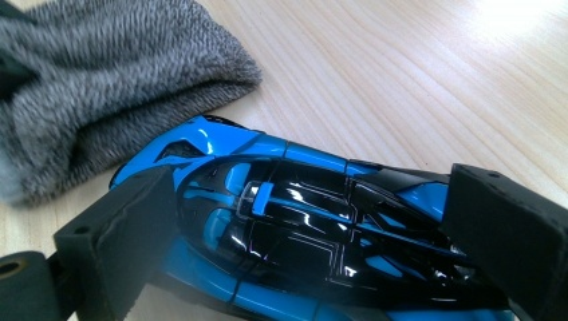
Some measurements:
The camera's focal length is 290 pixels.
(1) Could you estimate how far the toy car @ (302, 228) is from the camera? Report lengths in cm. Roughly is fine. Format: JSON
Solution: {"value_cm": 9}
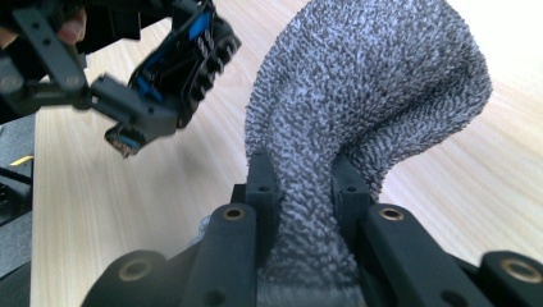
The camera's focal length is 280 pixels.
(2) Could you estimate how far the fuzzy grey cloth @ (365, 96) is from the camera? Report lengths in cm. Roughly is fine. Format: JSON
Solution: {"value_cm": 9}
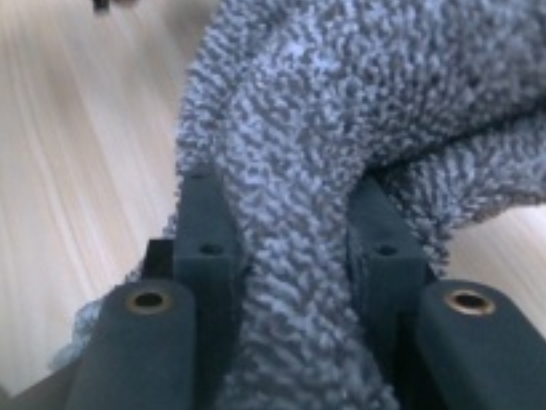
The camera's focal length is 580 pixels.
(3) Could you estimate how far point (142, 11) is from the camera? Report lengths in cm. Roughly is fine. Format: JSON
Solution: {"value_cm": 26}
